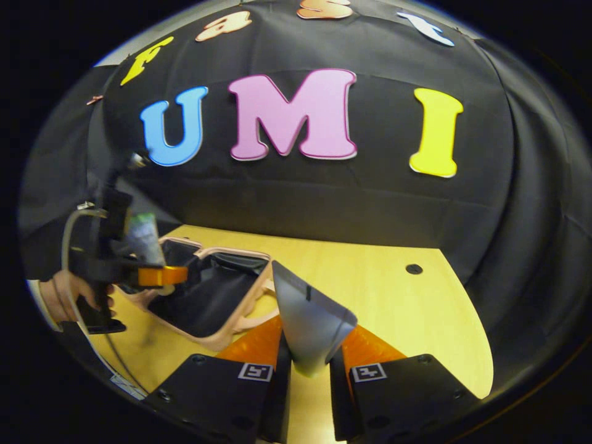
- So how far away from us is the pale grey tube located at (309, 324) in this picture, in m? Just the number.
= 0.072
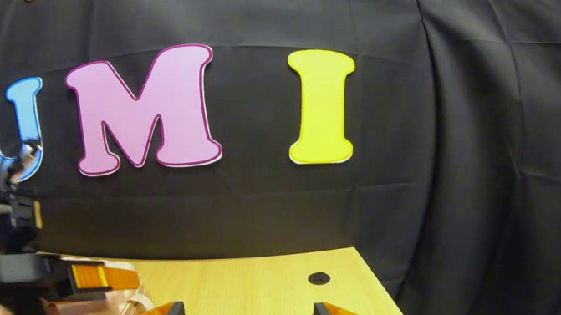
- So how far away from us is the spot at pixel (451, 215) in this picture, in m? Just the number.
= 0.659
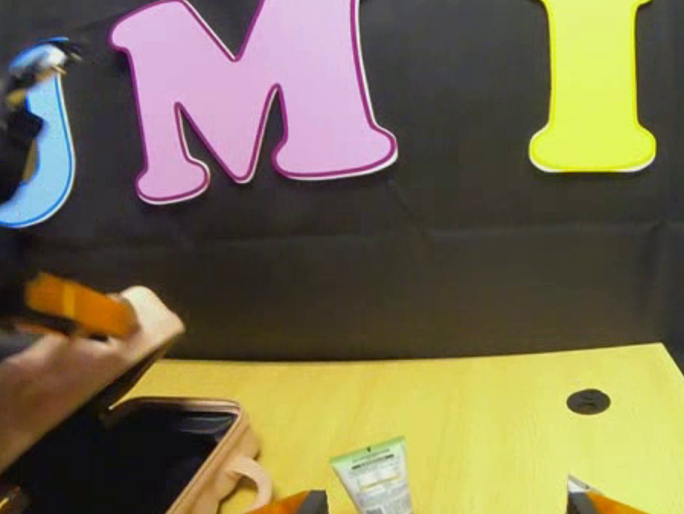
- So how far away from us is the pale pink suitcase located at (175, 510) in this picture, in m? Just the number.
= 0.371
